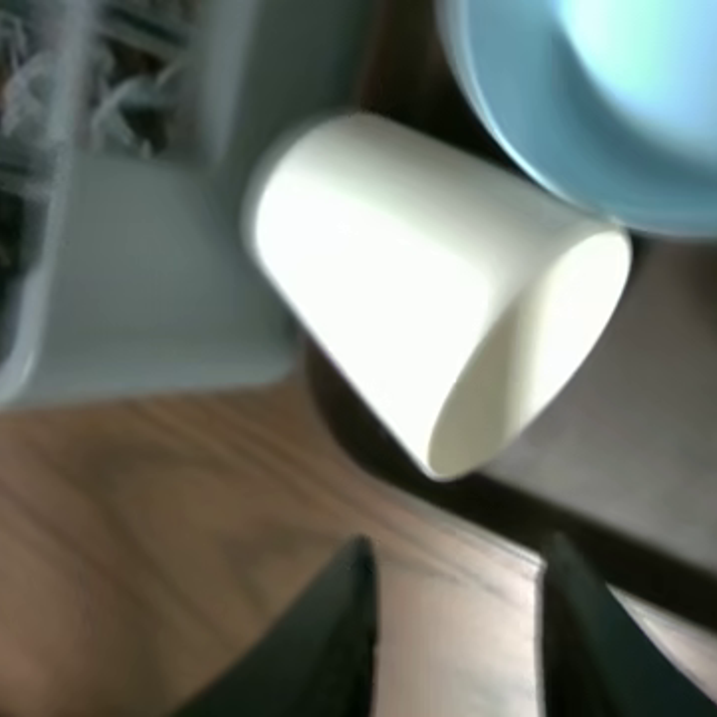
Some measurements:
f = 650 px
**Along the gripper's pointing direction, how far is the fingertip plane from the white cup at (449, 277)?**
~53 millimetres

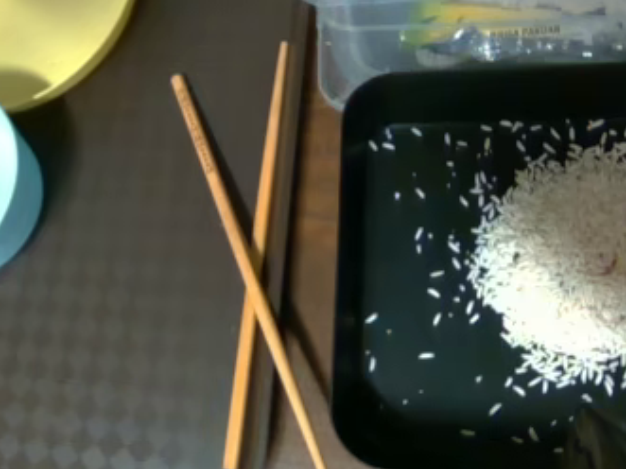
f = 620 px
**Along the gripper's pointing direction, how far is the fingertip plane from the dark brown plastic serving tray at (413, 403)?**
~166 millimetres

